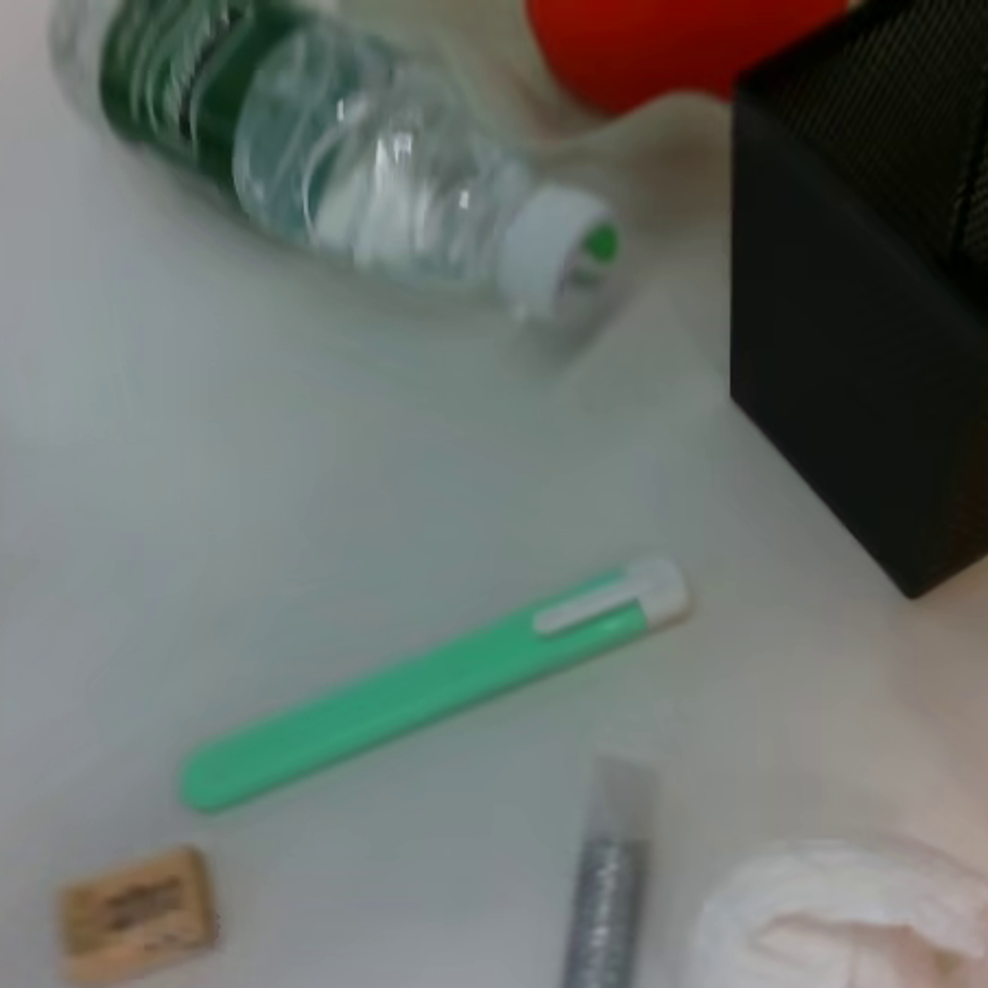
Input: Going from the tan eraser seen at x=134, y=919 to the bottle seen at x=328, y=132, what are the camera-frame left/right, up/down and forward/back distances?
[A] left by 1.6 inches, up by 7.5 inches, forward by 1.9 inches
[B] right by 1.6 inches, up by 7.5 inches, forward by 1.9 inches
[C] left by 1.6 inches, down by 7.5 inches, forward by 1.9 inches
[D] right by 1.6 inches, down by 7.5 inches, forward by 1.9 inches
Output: [B] right by 1.6 inches, up by 7.5 inches, forward by 1.9 inches
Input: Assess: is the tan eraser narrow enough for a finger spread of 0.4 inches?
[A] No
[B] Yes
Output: [A] No
